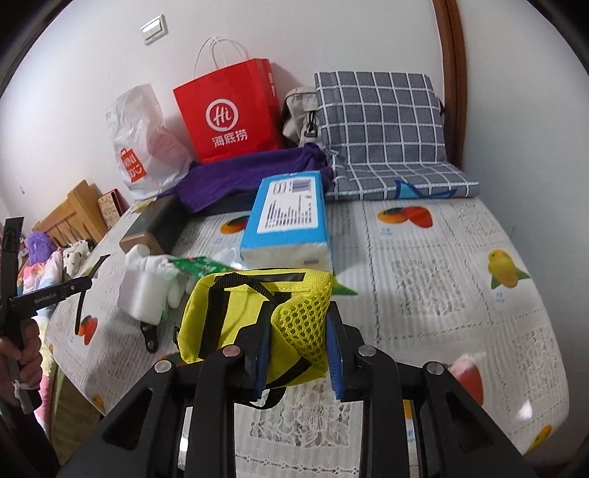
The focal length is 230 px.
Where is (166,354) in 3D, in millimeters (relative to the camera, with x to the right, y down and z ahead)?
(-147, 116, 201)

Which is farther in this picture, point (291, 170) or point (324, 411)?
point (291, 170)

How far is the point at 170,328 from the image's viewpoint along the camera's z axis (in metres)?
0.226

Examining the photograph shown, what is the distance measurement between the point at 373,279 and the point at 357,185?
0.548ft

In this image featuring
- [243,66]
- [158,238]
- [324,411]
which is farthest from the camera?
[243,66]

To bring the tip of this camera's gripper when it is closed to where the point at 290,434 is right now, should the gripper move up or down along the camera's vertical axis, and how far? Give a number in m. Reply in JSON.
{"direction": "down", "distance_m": 0.108}

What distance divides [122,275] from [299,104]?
0.511m

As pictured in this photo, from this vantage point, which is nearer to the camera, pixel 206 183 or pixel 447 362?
pixel 447 362

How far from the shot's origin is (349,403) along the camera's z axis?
0.480ft

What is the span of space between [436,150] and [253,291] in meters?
0.472

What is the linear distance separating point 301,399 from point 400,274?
16.3cm

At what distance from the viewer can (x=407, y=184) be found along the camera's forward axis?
0.318m

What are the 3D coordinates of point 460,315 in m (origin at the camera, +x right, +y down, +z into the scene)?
(0.160, 0.065, 0.176)

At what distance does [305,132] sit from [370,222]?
29.8cm

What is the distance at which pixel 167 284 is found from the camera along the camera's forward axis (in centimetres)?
22.3

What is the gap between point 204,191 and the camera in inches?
18.81

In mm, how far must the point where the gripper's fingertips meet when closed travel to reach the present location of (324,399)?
89

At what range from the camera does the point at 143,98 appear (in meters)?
0.368

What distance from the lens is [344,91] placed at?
36.4 cm

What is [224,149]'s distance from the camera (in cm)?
52.0

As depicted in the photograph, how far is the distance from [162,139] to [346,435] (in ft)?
2.234

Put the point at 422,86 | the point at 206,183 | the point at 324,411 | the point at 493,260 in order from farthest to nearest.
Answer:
the point at 206,183 → the point at 422,86 → the point at 493,260 → the point at 324,411

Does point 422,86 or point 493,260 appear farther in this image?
point 422,86

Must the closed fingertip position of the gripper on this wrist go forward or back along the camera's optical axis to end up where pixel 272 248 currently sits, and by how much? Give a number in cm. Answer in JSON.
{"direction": "forward", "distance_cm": 8.9}

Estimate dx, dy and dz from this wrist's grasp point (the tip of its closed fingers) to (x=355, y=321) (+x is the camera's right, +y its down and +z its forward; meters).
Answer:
(0.052, 0.031, 0.072)

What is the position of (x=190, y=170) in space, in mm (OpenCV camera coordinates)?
(-303, -223, 552)

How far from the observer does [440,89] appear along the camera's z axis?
42.2 cm
